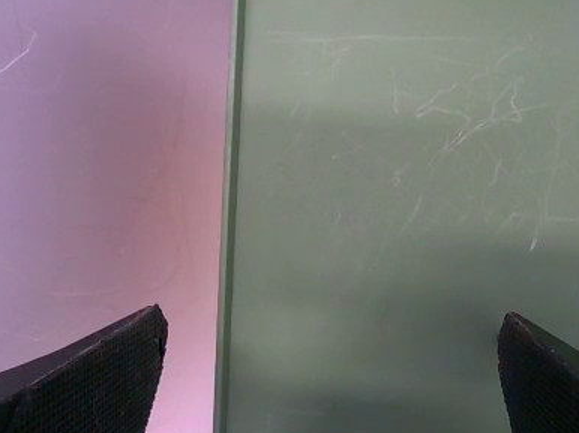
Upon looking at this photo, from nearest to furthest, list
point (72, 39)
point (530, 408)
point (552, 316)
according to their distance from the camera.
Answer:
point (530, 408)
point (552, 316)
point (72, 39)

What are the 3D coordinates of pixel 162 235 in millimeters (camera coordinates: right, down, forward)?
(-60, 10, 289)

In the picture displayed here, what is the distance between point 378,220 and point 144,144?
14.7 cm

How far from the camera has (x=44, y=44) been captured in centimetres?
20.8

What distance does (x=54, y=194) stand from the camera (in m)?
0.218

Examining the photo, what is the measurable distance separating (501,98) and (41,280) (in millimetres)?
165

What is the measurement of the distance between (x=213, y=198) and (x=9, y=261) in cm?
14.7

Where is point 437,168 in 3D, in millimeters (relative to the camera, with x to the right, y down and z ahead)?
(38, -12, 150)

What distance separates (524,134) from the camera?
0.474 feet

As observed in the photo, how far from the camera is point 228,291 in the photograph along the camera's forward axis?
16.3cm

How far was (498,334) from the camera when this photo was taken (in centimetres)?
14.4

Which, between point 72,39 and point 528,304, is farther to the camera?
point 72,39

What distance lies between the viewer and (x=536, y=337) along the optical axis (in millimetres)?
116

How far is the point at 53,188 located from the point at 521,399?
171mm

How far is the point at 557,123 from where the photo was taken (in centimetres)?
14.2

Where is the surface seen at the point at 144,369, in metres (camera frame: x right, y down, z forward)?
(-0.034, 0.036, 0.139)

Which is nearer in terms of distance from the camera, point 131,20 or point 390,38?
point 390,38

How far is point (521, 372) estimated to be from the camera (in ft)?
0.399

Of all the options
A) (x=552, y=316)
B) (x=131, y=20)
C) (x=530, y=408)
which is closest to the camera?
(x=530, y=408)

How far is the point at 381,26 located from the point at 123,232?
151 mm

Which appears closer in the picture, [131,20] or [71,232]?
[71,232]

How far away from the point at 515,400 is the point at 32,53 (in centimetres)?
18.2

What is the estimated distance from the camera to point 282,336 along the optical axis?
0.523 feet
